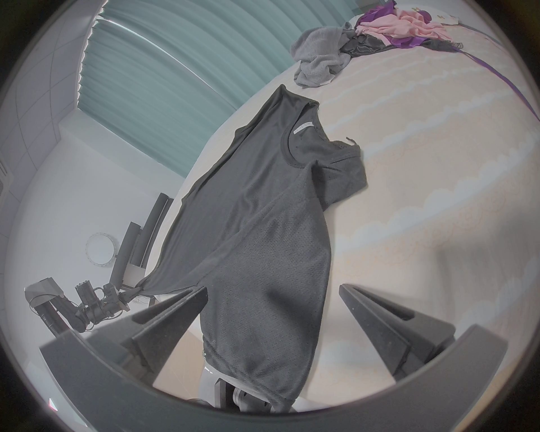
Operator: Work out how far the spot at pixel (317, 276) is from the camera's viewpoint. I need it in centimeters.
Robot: 10
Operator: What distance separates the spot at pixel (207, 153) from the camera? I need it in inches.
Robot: 33
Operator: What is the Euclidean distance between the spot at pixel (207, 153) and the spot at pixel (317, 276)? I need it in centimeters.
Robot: 95
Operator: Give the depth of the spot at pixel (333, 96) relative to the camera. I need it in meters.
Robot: 0.20
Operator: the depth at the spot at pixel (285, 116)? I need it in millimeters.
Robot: 262
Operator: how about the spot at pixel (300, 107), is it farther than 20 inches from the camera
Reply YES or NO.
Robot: NO
